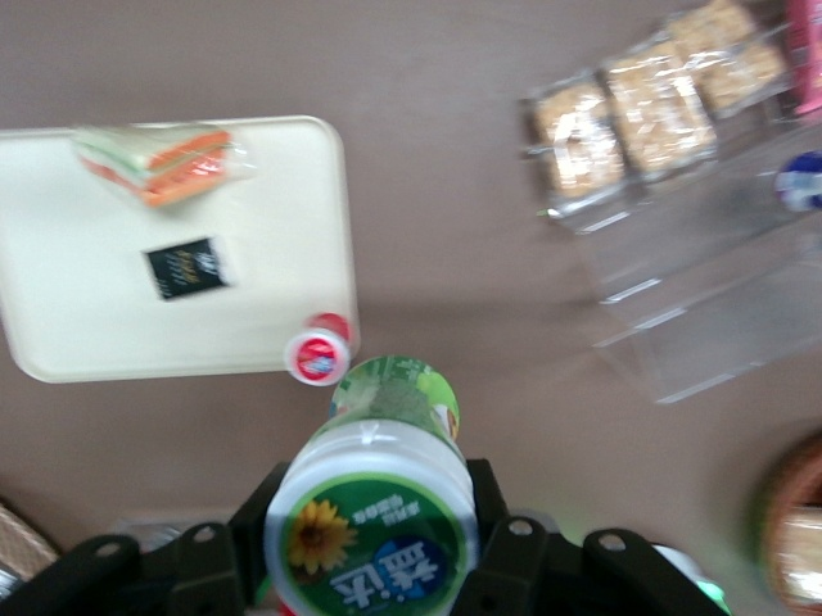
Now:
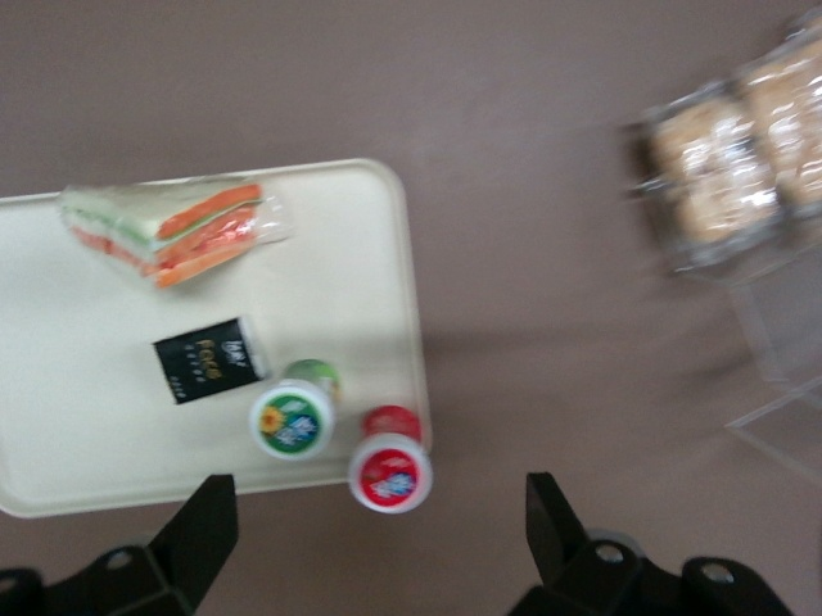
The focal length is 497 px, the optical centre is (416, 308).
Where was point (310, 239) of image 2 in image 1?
[268, 177]
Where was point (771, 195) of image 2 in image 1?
[619, 164]
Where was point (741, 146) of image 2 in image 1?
[600, 123]
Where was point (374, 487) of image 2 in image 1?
[303, 364]
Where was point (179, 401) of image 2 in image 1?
[165, 298]
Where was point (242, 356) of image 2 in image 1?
[213, 266]
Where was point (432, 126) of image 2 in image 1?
[367, 92]
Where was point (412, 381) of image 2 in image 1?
[344, 294]
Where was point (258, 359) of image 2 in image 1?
[226, 270]
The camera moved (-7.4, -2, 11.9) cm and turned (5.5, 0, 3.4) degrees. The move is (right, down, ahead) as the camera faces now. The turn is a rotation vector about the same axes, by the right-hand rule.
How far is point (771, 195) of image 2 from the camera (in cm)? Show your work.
Same point in image 1: (619, 164)
Lens distortion: small
Corrected for the turn = (619, 164) rotated by (-5.5, 0, -3.4) degrees = (607, 203)
Disparity in x = 607 − 771 = -164 px
Pixels from centre = 607 − 416 = 191 px
Depth = (focal length × move right − pixels from centre × move ahead) / disparity = (497 × (-7.4) − 191 × 11.9) / (-164) = (-3677.8 − 2272.9) / (-164) = -5950.7 / (-164) = 36.3 cm
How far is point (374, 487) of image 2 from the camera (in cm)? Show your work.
Same point in image 1: (303, 364)
Lens distortion: small
Corrected for the turn = (303, 364) rotated by (-5.5, 0, -3.4) degrees = (306, 420)
Disparity in x = 306 − 374 = -68 px
Pixels from centre = 306 − 416 = -110 px
Depth = (focal length × move right − pixels from centre × move ahead) / disparity = (497 × (-7.4) − (-110) × 11.9) / (-68) = (-3677.8 − (-1309)) / (-68) = -2368.8 / (-68) = 34.8 cm
